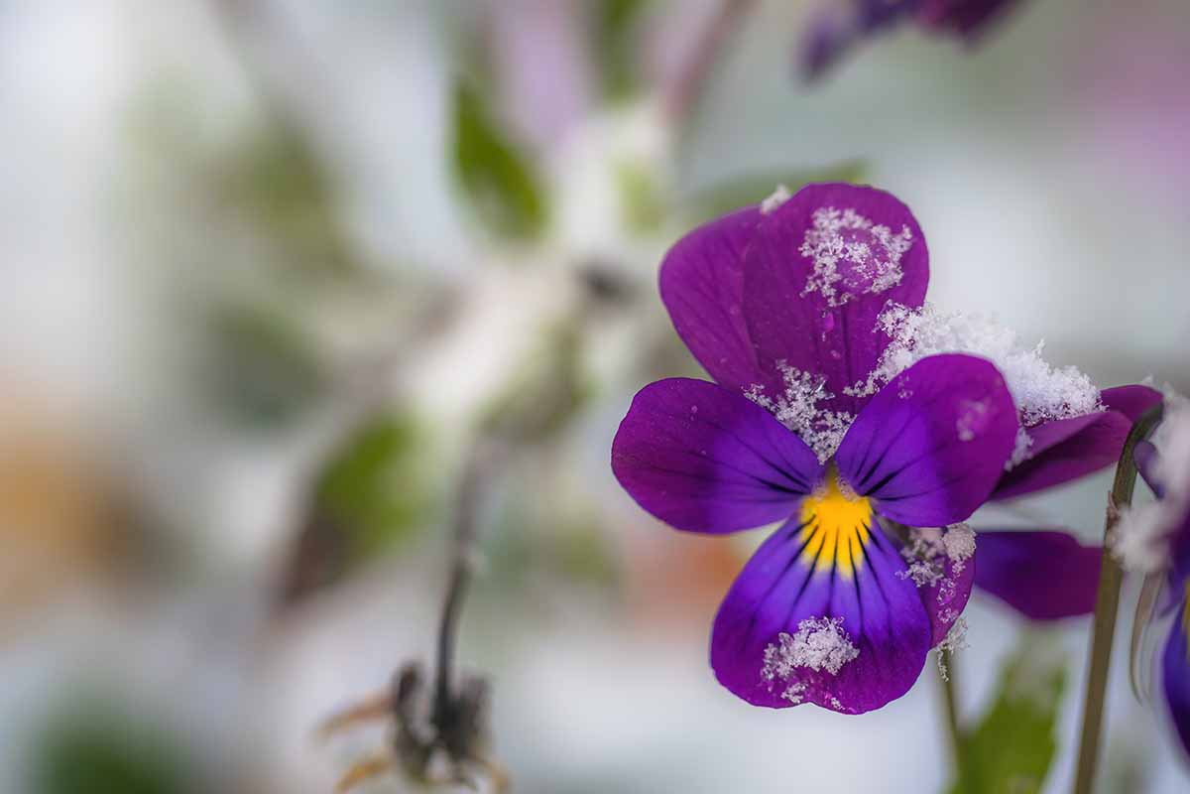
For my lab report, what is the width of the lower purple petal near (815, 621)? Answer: The lower purple petal near (815, 621): about 0.012 meters.
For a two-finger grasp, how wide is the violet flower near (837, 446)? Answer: Roughly 0.027 meters.
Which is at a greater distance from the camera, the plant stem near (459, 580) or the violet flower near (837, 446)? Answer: Farther: the plant stem
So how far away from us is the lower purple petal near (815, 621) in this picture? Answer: Around 0.104 meters.
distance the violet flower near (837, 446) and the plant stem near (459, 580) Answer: About 0.033 meters.
